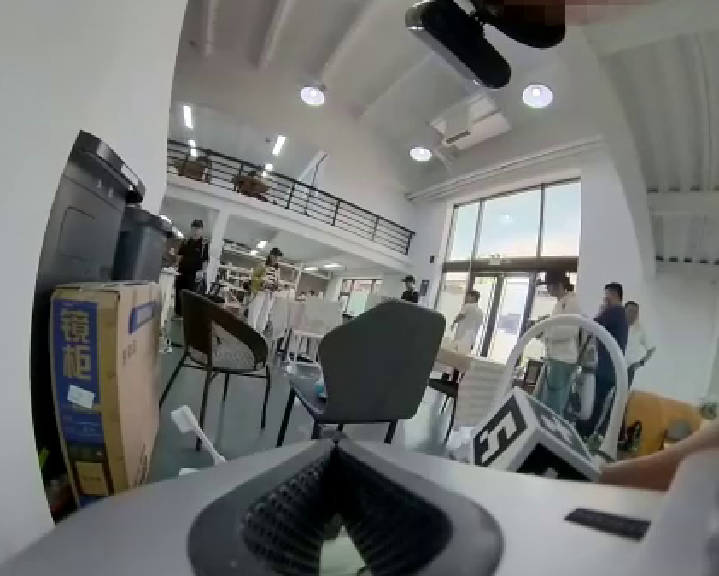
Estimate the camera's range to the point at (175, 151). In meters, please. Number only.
4.11
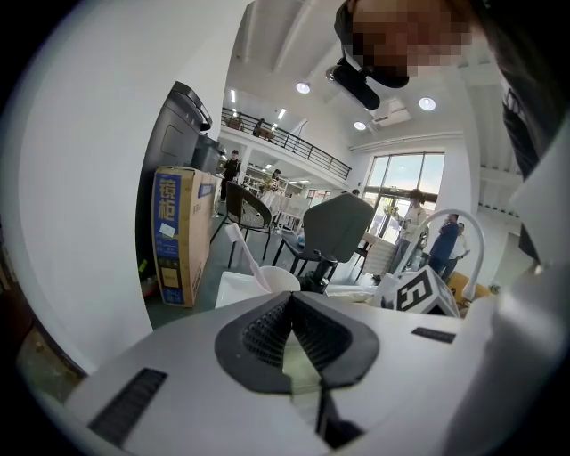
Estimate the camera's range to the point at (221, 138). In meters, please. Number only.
3.97
